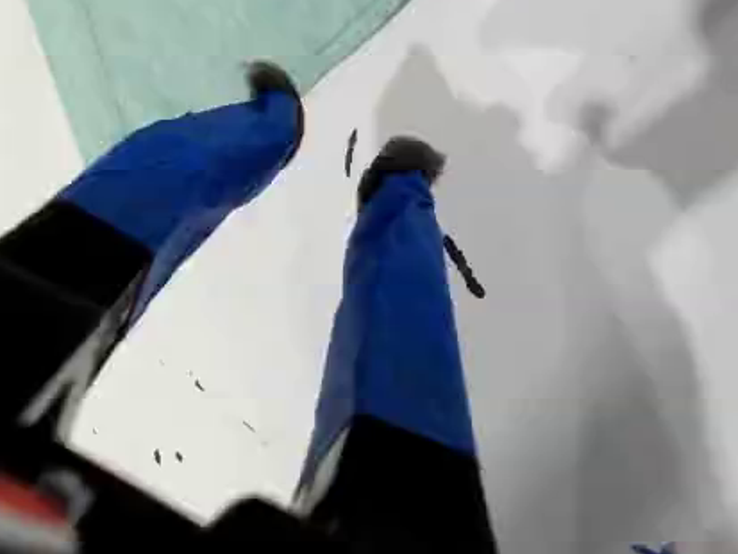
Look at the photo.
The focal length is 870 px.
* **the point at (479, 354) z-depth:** 20.8 cm
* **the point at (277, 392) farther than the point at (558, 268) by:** 4.5 cm
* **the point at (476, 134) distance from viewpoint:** 19.9 cm
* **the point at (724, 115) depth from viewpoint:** 17.0 cm
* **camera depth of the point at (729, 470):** 18.3 cm
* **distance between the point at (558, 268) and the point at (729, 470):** 5.3 cm
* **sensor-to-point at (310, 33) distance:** 21.8 cm
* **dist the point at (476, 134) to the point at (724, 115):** 5.3 cm
